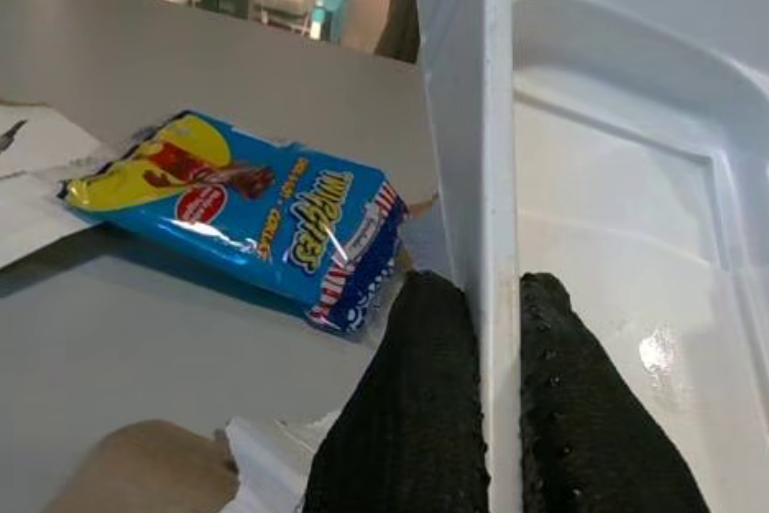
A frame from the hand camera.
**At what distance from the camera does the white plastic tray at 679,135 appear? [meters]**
Around 0.160 m.

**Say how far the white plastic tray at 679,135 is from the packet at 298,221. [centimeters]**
Around 17.8 cm.

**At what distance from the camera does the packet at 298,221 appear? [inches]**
Around 11.6 in.

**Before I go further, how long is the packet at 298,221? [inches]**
Around 5.1 in.

